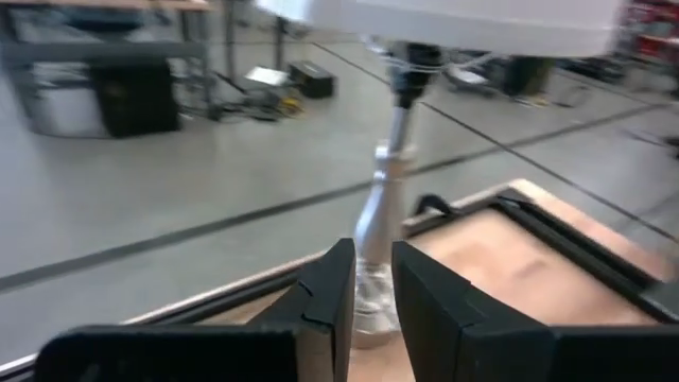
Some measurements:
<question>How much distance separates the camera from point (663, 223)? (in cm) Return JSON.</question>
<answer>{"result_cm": 223.9}</answer>
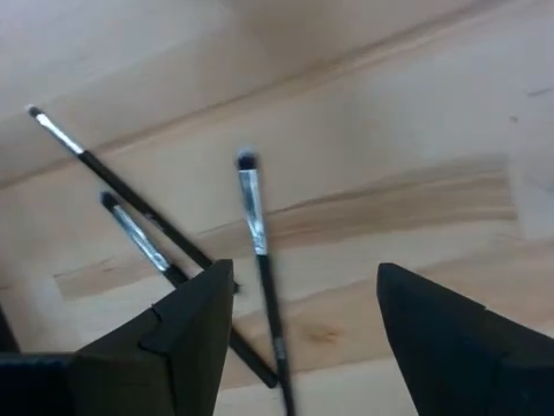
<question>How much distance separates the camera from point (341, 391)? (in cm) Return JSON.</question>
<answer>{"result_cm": 18.9}</answer>
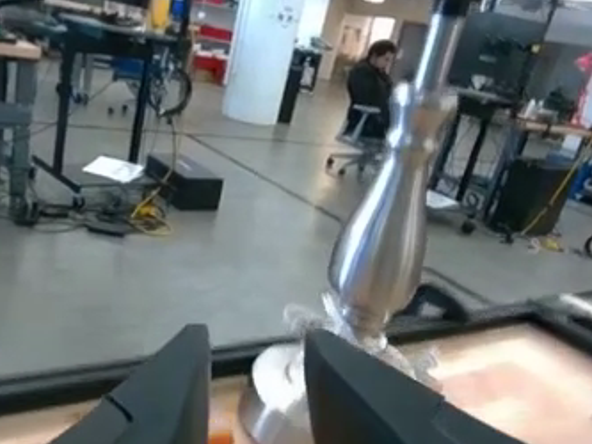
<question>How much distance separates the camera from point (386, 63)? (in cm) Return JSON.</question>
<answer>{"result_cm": 517.9}</answer>
